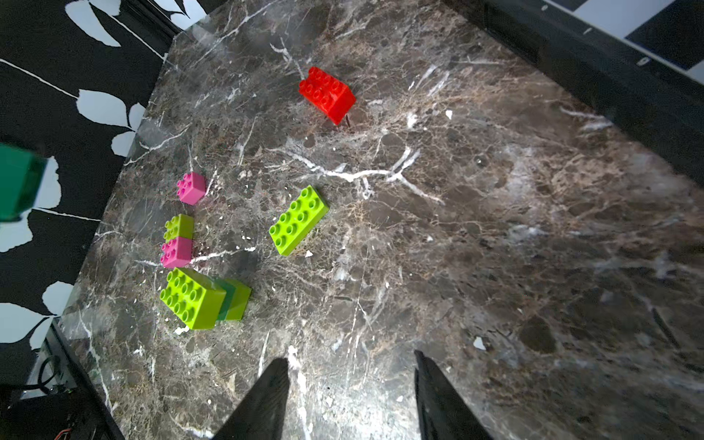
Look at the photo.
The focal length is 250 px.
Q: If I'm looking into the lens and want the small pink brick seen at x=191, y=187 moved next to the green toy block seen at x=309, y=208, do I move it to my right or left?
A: Left
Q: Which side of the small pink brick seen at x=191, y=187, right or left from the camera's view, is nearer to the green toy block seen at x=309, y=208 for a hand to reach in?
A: Right
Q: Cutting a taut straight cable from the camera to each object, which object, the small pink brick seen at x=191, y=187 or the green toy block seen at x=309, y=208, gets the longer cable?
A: The small pink brick
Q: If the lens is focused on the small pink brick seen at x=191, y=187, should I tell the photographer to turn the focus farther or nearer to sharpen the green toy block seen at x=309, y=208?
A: Nearer
